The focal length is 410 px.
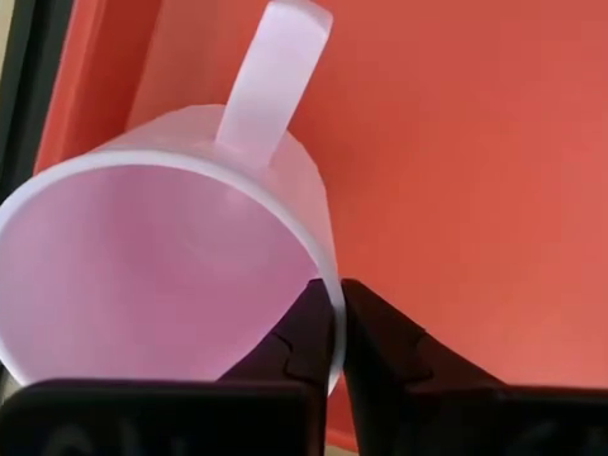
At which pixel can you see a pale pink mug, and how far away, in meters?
(157, 274), 0.143 meters

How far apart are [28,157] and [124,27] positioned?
0.221ft

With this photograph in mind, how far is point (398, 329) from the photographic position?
78 millimetres

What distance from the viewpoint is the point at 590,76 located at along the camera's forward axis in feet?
0.568

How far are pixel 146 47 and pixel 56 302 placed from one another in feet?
0.339

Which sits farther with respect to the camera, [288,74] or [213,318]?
[213,318]

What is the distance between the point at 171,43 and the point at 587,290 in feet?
0.732

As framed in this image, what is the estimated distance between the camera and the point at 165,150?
7.9 cm

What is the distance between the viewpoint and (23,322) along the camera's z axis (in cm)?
9.9

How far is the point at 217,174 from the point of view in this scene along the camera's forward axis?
0.260ft

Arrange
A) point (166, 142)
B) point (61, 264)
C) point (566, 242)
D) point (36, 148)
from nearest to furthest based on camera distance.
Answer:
point (166, 142)
point (61, 264)
point (36, 148)
point (566, 242)

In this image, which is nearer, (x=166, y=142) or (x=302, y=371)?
(x=302, y=371)

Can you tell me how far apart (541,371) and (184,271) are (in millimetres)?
195

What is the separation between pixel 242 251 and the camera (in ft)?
0.507

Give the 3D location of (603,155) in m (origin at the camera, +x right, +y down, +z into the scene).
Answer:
(0.130, -0.032, 0.185)

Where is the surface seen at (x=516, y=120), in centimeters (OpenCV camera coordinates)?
(8.9, -4.5, 17.7)

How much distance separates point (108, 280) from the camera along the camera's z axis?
0.127 metres

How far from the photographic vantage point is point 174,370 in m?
0.124
